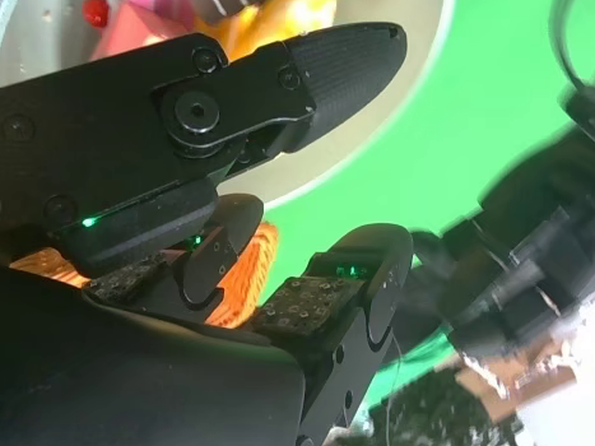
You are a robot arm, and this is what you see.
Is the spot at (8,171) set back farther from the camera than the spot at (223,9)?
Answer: no
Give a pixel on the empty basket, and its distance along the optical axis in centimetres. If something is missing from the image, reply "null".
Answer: null
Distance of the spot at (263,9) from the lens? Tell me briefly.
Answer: Estimated at 22.3 centimetres.
